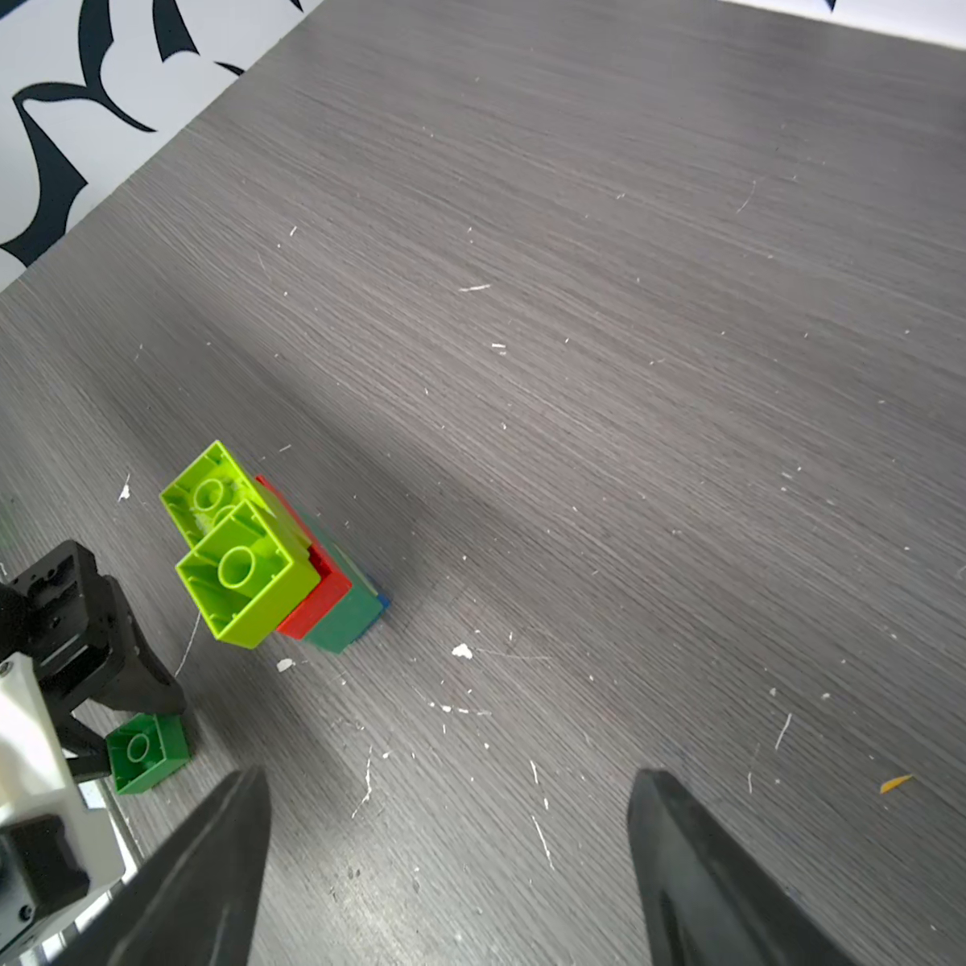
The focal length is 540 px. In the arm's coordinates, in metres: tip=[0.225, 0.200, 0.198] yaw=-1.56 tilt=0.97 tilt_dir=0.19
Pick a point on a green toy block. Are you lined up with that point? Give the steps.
Green toy block: at (146, 746)
Spot straight below the gripper: (562, 797)
Gap right in the image ≈ -0.224 m
Gap up in the image ≈ 0.020 m
Image right, in the arm's axes = (cos(yaw), sin(yaw)) = (cos(-1.56), sin(-1.56)) = (0.011, -1.000)
Image up, in the arm's axes = (-sin(yaw), cos(yaw)) = (1.000, 0.011)
Move = gap right * image right + gap up * image up = -0.224 * (0.011, -1.000) + 0.020 * (1.000, 0.011) = (0.018, 0.224) m
New position = tip + move = (0.225, 0.200) + (0.018, 0.224) = (0.243, 0.424) m
Distance to move = sqrt(0.018^2 + 0.224^2) = 0.225 m
Lined up (within 0.02 m)? 0.225 >= 0.02, so no
